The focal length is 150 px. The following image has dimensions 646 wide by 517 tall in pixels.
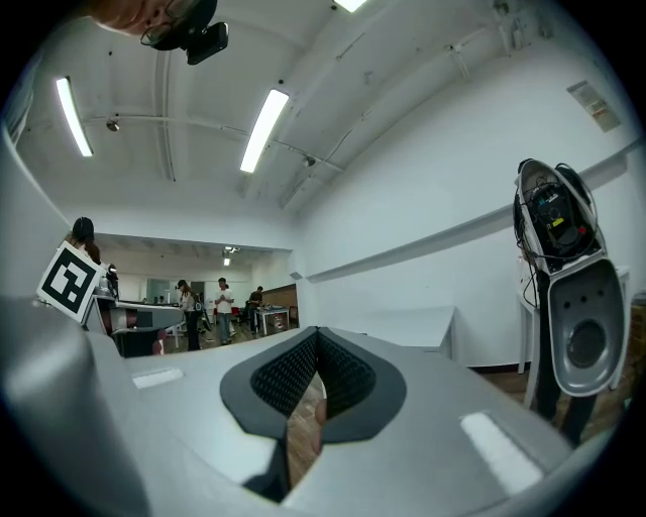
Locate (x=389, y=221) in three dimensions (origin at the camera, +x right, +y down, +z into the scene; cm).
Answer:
(75.5, -37.8, 161.0)

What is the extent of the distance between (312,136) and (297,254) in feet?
7.148

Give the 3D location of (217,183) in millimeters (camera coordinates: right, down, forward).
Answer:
(-2027, -1404, 2476)

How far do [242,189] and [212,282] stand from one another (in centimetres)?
468.1

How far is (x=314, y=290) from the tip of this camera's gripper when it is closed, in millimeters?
3044

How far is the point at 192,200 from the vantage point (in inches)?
86.73

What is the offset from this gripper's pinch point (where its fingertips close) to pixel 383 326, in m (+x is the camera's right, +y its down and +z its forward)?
(0.485, 0.504, 0.976)

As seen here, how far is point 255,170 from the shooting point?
2152 millimetres

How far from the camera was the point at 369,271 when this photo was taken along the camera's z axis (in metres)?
1.974

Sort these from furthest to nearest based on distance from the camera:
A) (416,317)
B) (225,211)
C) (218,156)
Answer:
(225,211), (218,156), (416,317)

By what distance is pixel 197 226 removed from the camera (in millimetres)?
2222

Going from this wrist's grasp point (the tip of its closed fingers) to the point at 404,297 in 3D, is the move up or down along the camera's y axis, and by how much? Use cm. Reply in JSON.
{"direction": "down", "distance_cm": 41.9}

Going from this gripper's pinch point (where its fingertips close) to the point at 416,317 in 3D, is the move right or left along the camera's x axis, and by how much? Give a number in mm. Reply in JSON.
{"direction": "right", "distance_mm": 806}

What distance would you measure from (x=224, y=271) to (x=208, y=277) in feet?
2.382

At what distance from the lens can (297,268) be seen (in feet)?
10.151

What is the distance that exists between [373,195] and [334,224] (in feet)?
2.605

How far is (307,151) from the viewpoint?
80.87 inches

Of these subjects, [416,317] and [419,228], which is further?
[419,228]

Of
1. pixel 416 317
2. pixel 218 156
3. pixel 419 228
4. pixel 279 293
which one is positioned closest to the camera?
pixel 416 317

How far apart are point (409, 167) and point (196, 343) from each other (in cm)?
432.0

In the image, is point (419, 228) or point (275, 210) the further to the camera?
point (275, 210)

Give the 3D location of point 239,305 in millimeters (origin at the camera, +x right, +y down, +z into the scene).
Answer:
(-3543, 2169, 5973)

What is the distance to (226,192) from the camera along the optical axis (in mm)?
2601

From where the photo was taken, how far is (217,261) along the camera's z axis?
5.695 metres

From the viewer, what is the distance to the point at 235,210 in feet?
8.758

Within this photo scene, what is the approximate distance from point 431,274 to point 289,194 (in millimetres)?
2750
